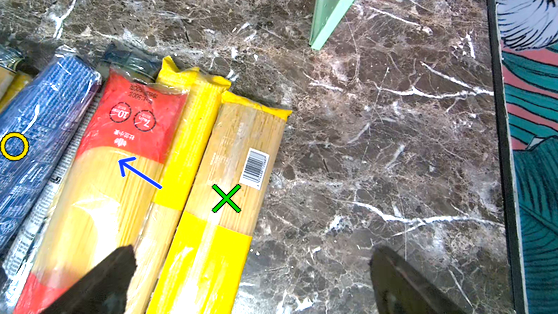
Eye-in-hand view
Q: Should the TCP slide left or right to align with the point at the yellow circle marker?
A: left
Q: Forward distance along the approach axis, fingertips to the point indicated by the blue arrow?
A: 127 millimeters
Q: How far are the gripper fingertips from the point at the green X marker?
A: 170 millimeters
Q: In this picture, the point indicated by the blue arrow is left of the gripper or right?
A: left
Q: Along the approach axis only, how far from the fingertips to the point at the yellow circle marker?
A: 123 millimeters
